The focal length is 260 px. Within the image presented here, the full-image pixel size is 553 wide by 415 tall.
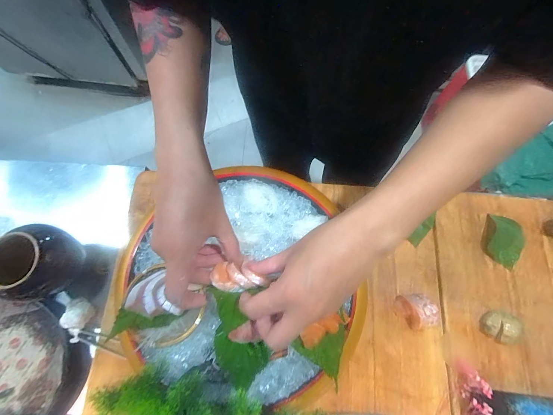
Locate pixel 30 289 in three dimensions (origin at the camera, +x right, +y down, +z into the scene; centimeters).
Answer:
(-32.8, 10.9, 35.1)

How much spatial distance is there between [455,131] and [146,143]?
1.469 meters

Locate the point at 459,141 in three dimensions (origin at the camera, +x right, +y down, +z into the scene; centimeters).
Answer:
(16.7, -6.0, 24.0)

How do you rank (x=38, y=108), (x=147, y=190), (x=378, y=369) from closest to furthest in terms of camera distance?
(x=378, y=369) → (x=147, y=190) → (x=38, y=108)

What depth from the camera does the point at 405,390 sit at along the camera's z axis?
1.189 feet

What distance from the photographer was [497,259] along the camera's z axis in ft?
1.348

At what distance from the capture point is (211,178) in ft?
0.860

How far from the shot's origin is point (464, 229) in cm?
42.7

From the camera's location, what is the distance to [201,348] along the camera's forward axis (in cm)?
31.2

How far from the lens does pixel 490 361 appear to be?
0.371 meters

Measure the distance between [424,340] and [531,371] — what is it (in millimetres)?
154

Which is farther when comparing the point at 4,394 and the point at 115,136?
the point at 115,136

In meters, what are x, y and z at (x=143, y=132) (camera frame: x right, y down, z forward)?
(-0.713, -0.400, 1.409)

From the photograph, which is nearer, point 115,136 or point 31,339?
point 31,339

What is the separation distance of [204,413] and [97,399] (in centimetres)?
11.3

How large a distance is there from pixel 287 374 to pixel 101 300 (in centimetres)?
31.9

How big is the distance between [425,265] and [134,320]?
402mm

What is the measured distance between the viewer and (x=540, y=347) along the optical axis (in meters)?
0.383

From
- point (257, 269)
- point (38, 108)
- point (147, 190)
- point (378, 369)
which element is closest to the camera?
point (257, 269)

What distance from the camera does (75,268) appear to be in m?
0.392

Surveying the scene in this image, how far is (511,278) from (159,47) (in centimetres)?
57.5

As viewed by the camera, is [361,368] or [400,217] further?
[361,368]

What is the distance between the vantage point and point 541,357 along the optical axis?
1.240 feet
